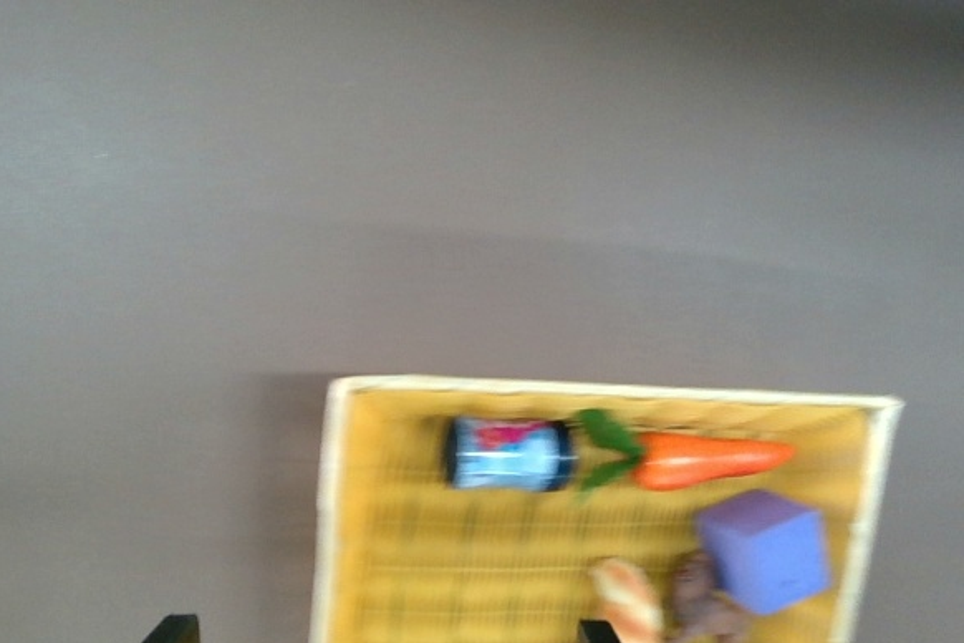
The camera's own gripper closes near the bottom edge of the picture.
Q1. The yellow basket at (600, 390) — how much sideways and how much up or down to line up? Roughly is fine. Write numbers in words.
A1. Right eleven centimetres / up four centimetres

Q2. Is the dark jar at (509, 454) on the gripper's right or left side?
A2. Right

Q3. Ignoring left-right and up-down, how far ahead of the fingers along the gripper's pointing direction is the yellow basket at (600, 390)? Roughly is fine. Write numbers in words.
A3. Twenty-three centimetres

